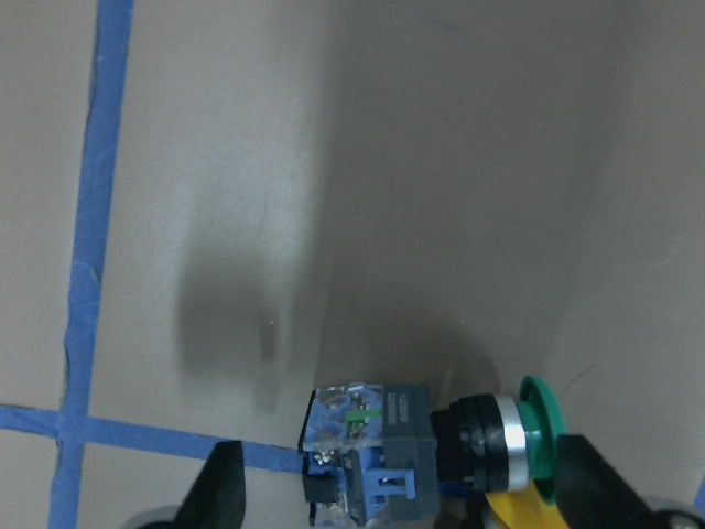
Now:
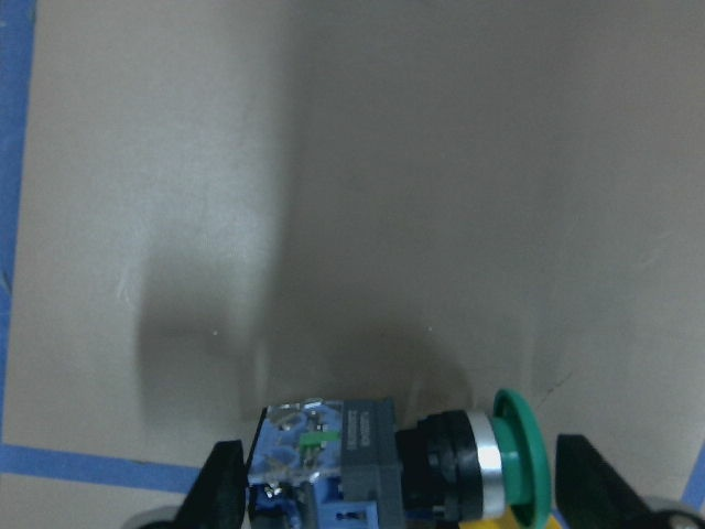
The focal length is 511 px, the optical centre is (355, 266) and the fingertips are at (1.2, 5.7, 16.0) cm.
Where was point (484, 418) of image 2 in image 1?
[510, 401]
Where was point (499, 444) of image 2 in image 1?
[524, 424]
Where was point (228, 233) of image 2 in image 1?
[284, 234]
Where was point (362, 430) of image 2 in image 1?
[401, 409]
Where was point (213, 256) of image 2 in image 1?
[270, 255]
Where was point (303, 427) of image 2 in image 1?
[348, 406]
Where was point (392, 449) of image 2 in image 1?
[428, 426]
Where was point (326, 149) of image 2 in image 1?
[370, 160]
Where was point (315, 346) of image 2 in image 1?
[358, 336]
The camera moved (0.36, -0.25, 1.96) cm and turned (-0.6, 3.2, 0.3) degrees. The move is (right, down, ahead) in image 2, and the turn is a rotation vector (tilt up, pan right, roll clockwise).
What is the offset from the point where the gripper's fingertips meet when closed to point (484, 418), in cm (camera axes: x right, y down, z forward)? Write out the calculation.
In image 1: (510, 401)
Lens distortion: small
With the camera's turn undone = (510, 401) rotated by (0.6, -3.2, -0.3) degrees = (480, 393)
Parallax in y = 393 − 418 = -25 px
Pixels from centre = 393 − 266 = 127 px
Depth = (focal length × move down − pixels from centre × move ahead) / parallax = (511 × (-0.25) − 127 × 1.96) / (-25) = (-127.75 − 248.92) / (-25) = -376.67 / (-25) = 15.1 cm
Right of the camera = (x − centre x) × depth / focal length = (484 − 355) × 15.1 / 511 = 3.8 cm
Down from the camera = (y − centre y) × depth / focal length = (418 − 266) × 15.1 / 511 = 4.5 cm
From the fingertips = (right, down, depth) − fingertips = (3.8, 4.5, 15.1) − (1.2, 5.7, 16.0) = (2.6, -1.2, -0.9) cm
Would closing now pinch that exact spot? maybe
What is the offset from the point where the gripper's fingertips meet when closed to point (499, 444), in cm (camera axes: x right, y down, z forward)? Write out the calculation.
In image 1: (524, 424)
Lens distortion: small
With the camera's turn undone = (524, 424) rotated by (0.6, -3.2, -0.3) degrees = (493, 415)
Parallax in y = 415 − 444 = -29 px
Pixels from centre = 415 − 266 = 149 px
Depth = (focal length × move down − pixels from centre × move ahead) / parallax = (511 × (-0.25) − 149 × 1.96) / (-29) = (-127.75 − 292.04) / (-29) = -419.79 / (-29) = 14.5 cm
Right of the camera = (x − centre x) × depth / focal length = (499 − 355) × 14.5 / 511 = 4.1 cm
Down from the camera = (y − centre y) × depth / focal length = (444 − 266) × 14.5 / 511 = 5.1 cm
From the fingertips = (right, down, depth) − fingertips = (4.1, 5.1, 14.5) − (1.2, 5.7, 16.0) = (2.9, -0.6, -1.5) cm
Would closing now pinch that exact spot? maybe
